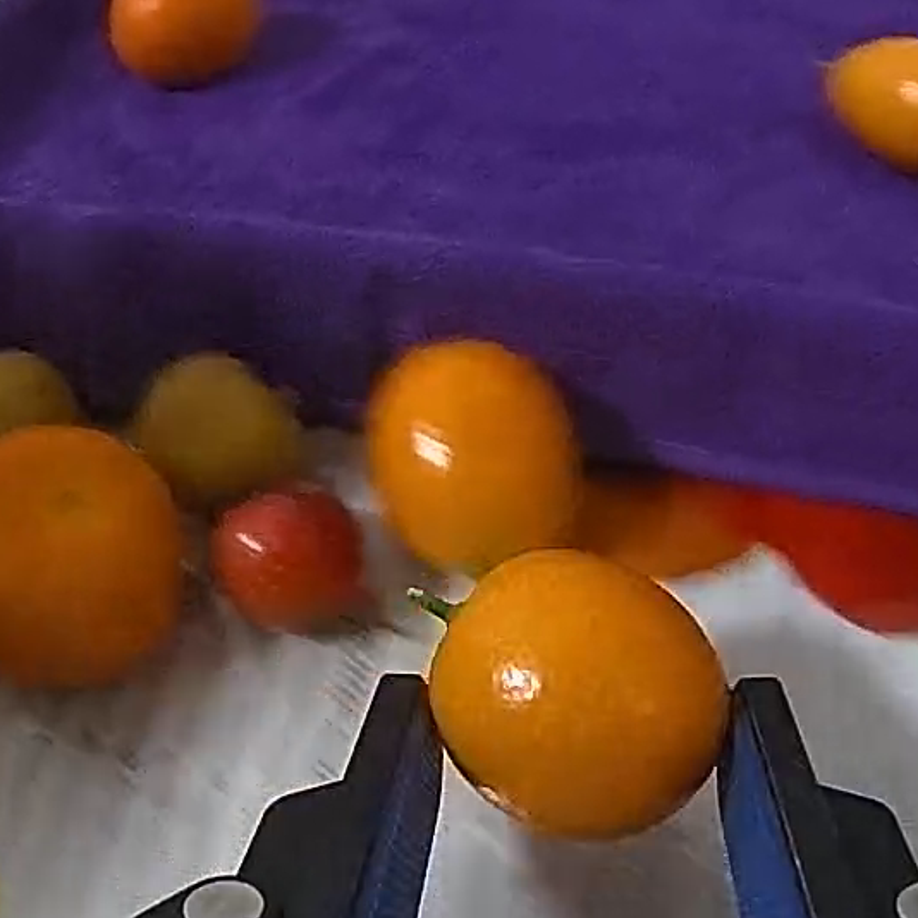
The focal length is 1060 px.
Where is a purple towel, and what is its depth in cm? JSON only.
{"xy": [525, 109], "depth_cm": 25.5}
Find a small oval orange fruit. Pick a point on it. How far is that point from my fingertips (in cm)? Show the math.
Where the fingertips would meet: at (583, 726), depth ≈ 12.9 cm
Small oval orange fruit: at (581, 698), depth ≈ 10.2 cm
Ahead = object depth - fingertip depth = 10.2 - 12.9 = -2.7 cm
Right of the fingertips ≈ 0.0 cm
Down from the fingertips ≈ -1.0 cm
Total distance = sqrt(ahead^2 + right^2 + down^2) = sqrt((-2.7)^2 + 0.0^2 + (-1.0)^2) = 2.9 cm
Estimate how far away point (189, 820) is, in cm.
13.7
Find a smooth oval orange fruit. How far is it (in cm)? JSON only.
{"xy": [917, 102], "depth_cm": 21.5}
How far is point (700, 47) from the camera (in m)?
0.272
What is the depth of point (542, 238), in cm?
21.8
